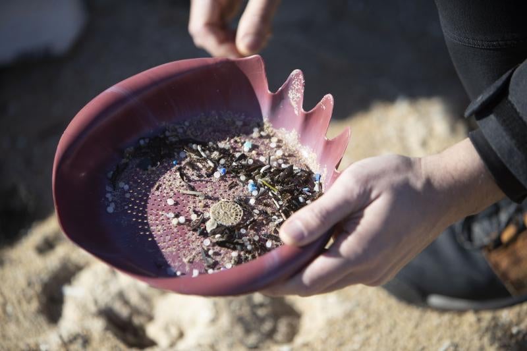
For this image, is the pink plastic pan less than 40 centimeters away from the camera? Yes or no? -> No
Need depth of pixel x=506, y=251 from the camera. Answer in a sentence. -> The scene depth at pixel x=506, y=251 is 71.8 centimeters.
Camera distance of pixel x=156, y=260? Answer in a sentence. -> The distance from the camera to pixel x=156, y=260 comes out to 54.3 centimeters.
